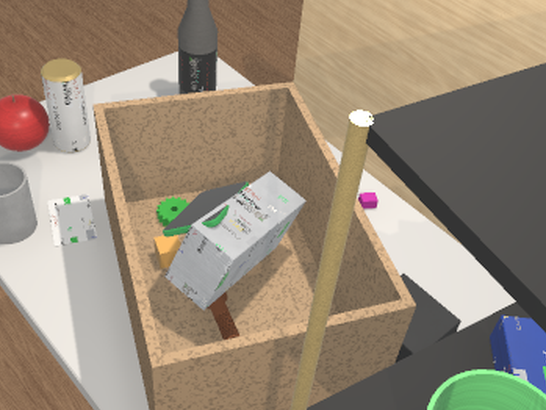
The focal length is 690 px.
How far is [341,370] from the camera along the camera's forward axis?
0.72 meters

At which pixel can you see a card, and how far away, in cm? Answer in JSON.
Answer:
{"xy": [72, 219], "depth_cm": 94.5}

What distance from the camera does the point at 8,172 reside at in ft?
2.96

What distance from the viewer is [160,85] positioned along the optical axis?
3.851 ft

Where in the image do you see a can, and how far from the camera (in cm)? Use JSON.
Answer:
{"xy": [66, 105], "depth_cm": 97.3}

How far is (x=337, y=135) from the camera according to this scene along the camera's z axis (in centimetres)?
152.2

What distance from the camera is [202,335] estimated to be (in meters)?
0.83

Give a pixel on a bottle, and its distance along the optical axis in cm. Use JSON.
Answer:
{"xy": [197, 38], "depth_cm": 102.6}

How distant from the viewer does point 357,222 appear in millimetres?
758

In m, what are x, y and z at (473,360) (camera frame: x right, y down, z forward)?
(0.153, 0.119, 0.519)

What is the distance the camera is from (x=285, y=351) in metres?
0.66

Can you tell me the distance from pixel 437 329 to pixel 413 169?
1.901ft

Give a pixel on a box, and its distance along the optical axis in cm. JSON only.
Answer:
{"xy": [233, 240], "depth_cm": 77.0}

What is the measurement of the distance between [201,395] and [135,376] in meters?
0.15

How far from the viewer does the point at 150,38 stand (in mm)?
2657

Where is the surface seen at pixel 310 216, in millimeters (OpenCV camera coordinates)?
(50, 15, 910)
